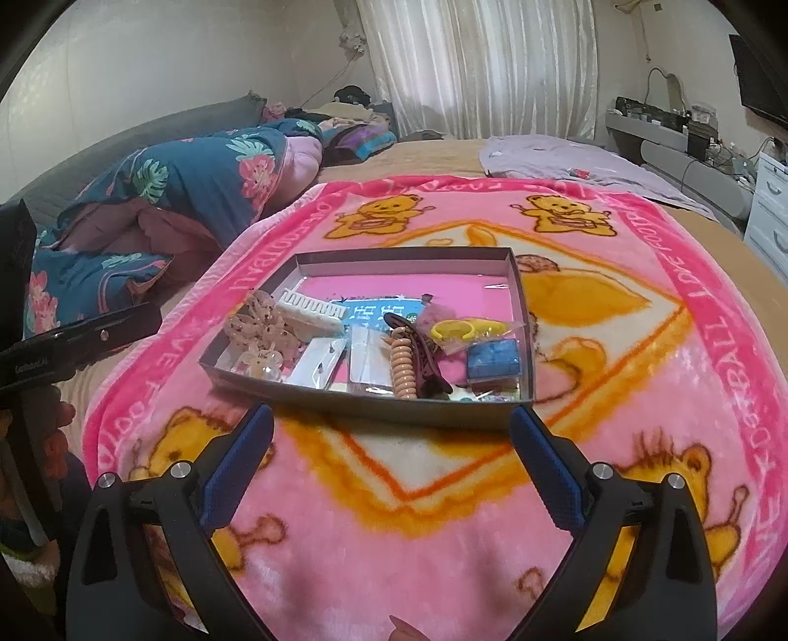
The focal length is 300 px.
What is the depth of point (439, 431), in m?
0.215
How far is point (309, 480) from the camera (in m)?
0.194
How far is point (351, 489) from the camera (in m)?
0.186
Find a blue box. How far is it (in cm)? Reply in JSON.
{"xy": [493, 359], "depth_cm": 22.5}
